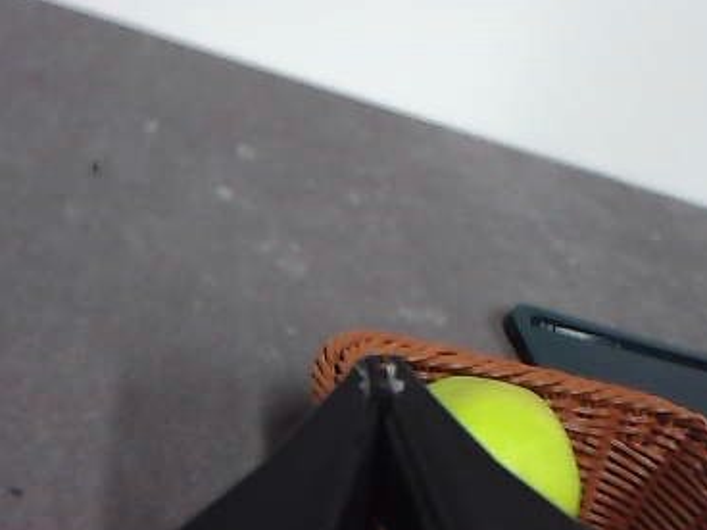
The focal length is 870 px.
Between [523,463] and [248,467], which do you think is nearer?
[523,463]

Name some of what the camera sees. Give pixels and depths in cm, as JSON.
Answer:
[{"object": "basket", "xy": [654, 469], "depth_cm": 38.6}, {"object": "green apple", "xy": [517, 442], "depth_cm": 29.0}]

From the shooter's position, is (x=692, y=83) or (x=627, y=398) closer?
(x=627, y=398)

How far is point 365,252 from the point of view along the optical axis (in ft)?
1.813

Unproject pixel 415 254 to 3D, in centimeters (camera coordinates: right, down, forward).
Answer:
(4.2, -0.7, 57.8)

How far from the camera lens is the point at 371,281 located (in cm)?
52.4

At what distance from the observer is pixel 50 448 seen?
326mm

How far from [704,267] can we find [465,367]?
0.504m

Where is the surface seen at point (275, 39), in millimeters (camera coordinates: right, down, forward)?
(-70, -203, 775)

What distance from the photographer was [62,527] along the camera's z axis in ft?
0.983

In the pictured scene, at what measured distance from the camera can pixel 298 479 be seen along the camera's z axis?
0.310ft

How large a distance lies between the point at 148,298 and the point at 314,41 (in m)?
0.424

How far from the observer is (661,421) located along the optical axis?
38.9 centimetres

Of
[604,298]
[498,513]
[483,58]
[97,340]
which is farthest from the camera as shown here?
[483,58]

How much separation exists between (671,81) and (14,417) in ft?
2.394

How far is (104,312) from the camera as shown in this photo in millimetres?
402

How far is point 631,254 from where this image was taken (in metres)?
0.736

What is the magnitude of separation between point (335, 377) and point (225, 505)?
22.2cm
